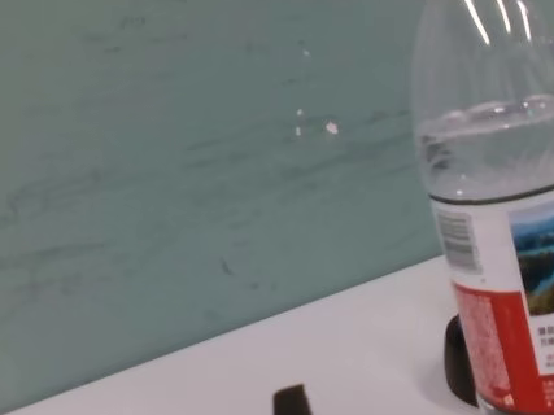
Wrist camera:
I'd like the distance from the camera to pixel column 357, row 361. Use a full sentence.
The camera sees pixel column 357, row 361 at a depth of 47.5 centimetres.

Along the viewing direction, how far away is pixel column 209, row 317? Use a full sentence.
From where the picture was taken, pixel column 209, row 317 is about 57.3 centimetres away.

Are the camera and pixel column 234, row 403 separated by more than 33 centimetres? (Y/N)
Y

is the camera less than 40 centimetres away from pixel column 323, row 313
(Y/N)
N

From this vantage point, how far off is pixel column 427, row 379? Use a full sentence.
In camera coordinates, pixel column 427, row 379 has a depth of 43.1 centimetres.

